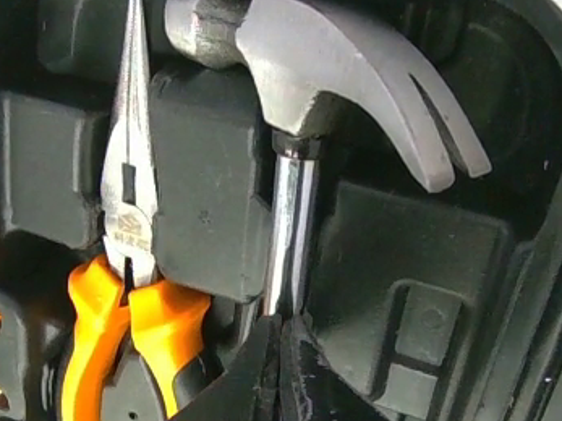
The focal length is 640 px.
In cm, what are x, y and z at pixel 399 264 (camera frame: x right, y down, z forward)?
(2.6, 1.2, 13.8)

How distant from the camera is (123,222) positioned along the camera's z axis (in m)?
0.166

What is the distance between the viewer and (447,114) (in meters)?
0.110

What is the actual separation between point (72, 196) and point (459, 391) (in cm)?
10.7

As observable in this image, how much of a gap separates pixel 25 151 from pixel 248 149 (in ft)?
0.207

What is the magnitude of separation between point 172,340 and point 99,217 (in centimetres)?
3.8

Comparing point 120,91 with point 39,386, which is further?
point 39,386

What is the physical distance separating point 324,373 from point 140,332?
80mm

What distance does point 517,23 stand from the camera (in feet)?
0.408

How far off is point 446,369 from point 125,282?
0.088 meters

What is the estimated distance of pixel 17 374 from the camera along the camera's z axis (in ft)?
0.623

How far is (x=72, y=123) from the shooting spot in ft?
0.517

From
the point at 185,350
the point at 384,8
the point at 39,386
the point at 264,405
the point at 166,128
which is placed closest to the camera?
the point at 264,405

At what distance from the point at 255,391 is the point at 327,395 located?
1.1 centimetres

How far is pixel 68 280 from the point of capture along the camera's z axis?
0.178 meters

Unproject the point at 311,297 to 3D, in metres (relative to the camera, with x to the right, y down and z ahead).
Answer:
(0.007, 0.021, 0.149)

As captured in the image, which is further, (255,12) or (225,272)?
(225,272)

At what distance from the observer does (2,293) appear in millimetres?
179

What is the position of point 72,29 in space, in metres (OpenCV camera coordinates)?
(-0.054, -0.046, 0.166)

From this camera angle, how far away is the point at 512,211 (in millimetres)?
127

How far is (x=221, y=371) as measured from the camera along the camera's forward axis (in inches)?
7.25

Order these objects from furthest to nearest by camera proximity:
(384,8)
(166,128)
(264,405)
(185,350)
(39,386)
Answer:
(39,386) → (185,350) → (166,128) → (384,8) → (264,405)
